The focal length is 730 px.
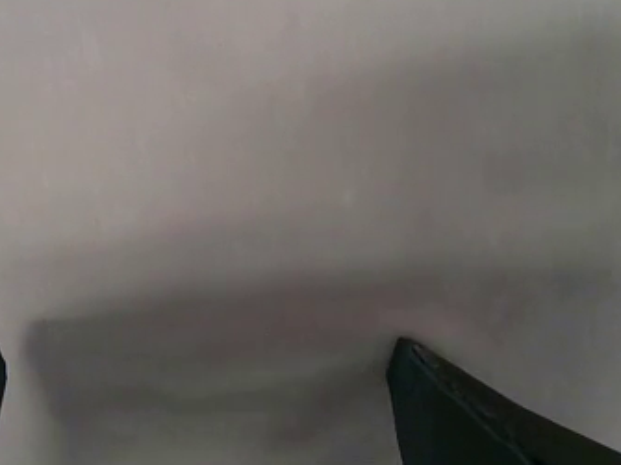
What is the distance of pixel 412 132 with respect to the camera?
0.469 ft

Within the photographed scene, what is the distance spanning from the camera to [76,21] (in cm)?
14.2

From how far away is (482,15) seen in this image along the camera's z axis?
0.455 ft

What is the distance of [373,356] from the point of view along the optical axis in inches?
5.94

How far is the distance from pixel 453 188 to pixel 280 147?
0.112ft

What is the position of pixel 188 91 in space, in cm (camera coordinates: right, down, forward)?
(-2.4, -2.8, 14.4)

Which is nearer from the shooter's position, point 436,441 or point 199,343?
point 436,441

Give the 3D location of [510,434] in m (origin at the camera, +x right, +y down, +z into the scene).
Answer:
(0.026, 0.027, 0.097)

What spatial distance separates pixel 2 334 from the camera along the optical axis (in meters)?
0.15

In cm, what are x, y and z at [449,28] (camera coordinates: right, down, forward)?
(2.5, -3.7, 13.9)

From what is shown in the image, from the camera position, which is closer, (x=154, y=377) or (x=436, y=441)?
(x=436, y=441)

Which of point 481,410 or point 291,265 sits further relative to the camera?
point 291,265

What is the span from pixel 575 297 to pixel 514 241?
0.02 metres

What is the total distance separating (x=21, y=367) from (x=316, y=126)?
8.4cm

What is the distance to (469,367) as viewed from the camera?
15.0cm

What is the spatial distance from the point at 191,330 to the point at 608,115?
0.297 ft

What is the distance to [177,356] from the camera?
15.4cm

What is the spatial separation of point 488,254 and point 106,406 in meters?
0.09

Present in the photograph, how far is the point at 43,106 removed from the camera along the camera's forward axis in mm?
146

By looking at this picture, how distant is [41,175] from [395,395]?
8.7 centimetres

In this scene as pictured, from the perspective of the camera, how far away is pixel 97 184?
0.15m
